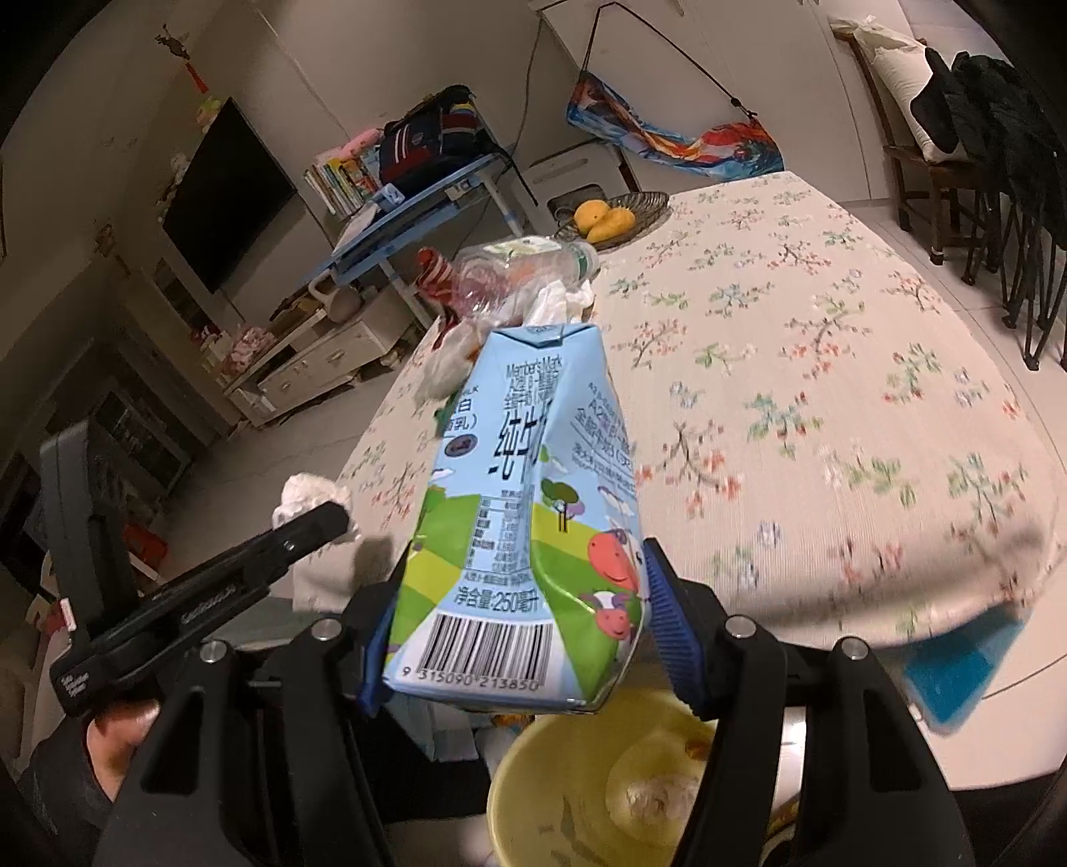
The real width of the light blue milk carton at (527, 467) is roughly 59 millimeters.
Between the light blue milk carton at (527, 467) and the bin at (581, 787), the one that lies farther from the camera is the bin.
